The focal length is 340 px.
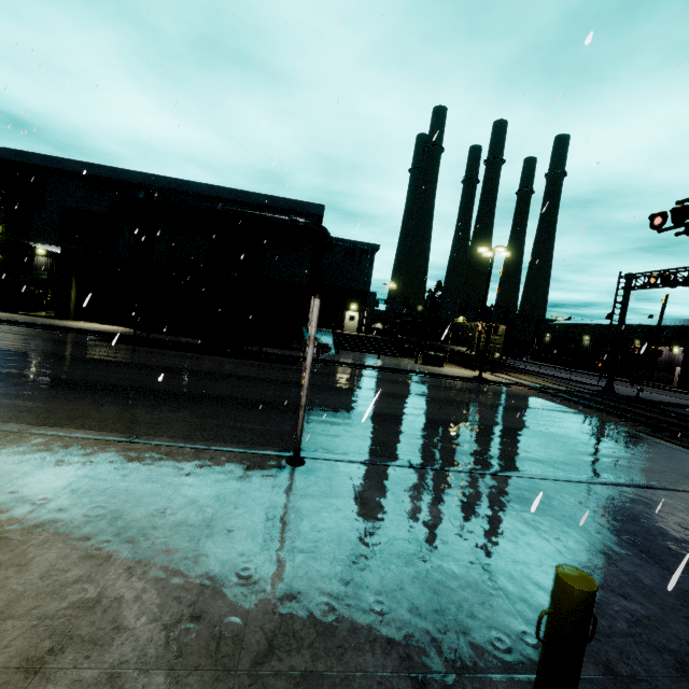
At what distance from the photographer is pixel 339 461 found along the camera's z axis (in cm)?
626

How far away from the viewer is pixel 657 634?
3.26m

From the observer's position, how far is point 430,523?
4.62 metres

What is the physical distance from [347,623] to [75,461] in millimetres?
4459

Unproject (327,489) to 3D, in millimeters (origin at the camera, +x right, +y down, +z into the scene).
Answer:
(-251, 2175, 5176)

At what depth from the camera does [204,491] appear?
15.2 ft

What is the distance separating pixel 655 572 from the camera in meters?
4.24

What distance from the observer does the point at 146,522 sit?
3846mm

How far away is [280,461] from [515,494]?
4.06 metres

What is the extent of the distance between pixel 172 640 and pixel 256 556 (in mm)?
1065

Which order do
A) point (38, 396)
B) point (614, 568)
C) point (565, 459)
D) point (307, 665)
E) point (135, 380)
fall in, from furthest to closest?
point (135, 380) > point (565, 459) > point (38, 396) > point (614, 568) > point (307, 665)

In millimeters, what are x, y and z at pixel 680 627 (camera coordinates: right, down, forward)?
(3317, 2786, 3396)

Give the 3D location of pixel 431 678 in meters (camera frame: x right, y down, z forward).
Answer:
(0.64, 2.47, 2.54)

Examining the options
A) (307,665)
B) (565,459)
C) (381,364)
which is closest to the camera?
(307,665)

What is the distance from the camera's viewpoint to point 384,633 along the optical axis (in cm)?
287

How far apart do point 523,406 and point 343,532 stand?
14.9 m

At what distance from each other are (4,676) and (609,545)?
6342 mm

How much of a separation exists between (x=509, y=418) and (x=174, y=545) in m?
12.7

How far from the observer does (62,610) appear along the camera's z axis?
2.67 m

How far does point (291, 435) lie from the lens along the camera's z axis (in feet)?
26.4

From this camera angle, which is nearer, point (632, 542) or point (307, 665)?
point (307, 665)

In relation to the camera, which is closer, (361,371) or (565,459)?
(565,459)

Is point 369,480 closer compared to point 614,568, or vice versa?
point 614,568
